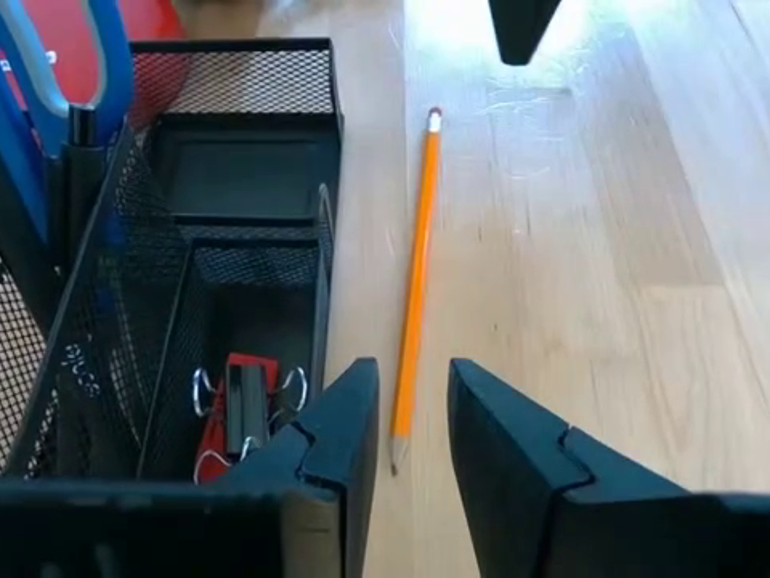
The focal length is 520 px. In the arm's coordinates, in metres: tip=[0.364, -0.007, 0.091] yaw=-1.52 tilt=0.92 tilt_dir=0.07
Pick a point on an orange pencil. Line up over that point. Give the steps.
Orange pencil: at (430, 162)
Going straight down, the gripper lands at: (397, 488)
Gap right in the picture ≈ 0.022 m
Gap up in the picture ≈ 0.156 m
Picture right, in the arm's axes = (cos(yaw), sin(yaw)) = (cos(-1.52), sin(-1.52)) = (0.051, -0.999)
Picture up, in the arm's axes = (-sin(yaw), cos(yaw)) = (0.999, 0.051)
Move = gap right × picture right + gap up × picture up = 0.022 × (0.051, -0.999) + 0.156 × (0.999, 0.051) = (0.157, -0.014) m
New position = tip + move = (0.364, -0.007) + (0.157, -0.014) = (0.521, -0.021) m
Distance to move = √(0.157² + (-0.014)²) = 0.158 m
Lined up before the move (within 0.02 m)? 0.158 ≥ 0.02, so no
